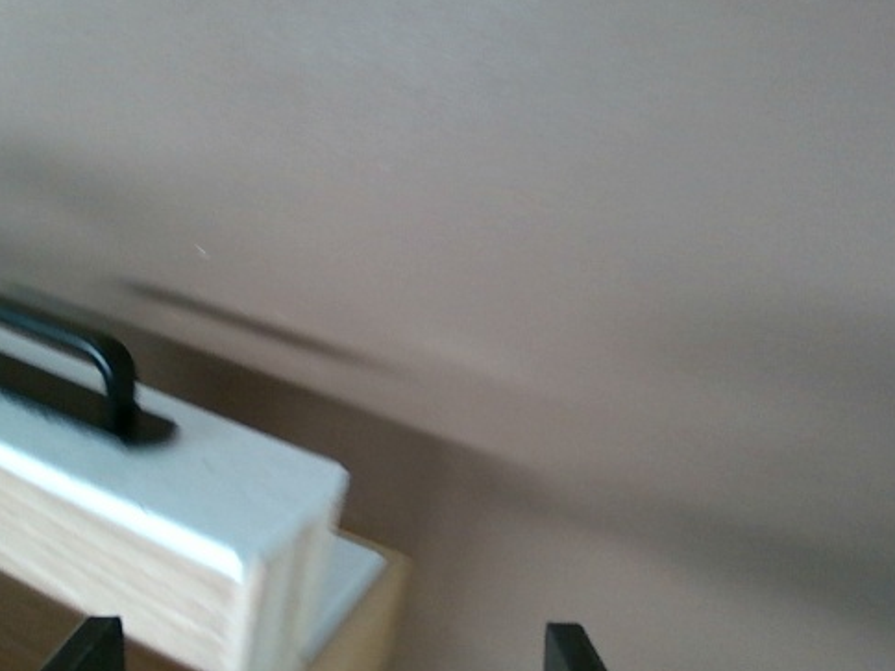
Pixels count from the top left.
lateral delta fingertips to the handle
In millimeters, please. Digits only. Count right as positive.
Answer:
-92
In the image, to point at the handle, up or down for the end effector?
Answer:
up
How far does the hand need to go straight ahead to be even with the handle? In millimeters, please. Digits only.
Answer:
108
